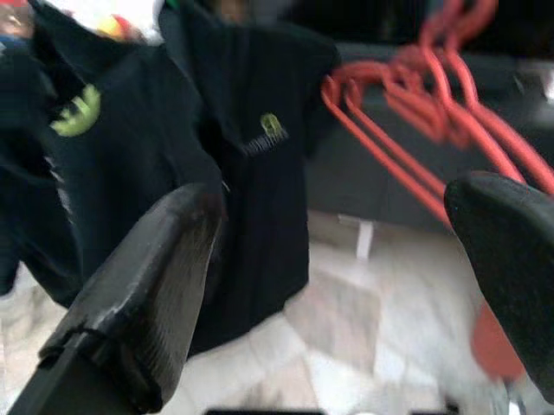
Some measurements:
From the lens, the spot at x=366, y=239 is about 102.4 centimetres away.
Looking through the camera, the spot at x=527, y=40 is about 85.4 centimetres away.
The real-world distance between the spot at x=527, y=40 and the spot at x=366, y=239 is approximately 64.3 centimetres.
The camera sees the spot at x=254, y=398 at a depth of 78.9 centimetres.
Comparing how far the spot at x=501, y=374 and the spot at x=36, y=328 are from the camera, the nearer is the spot at x=501, y=374.
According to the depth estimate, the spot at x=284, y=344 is 89.1 centimetres from the camera.
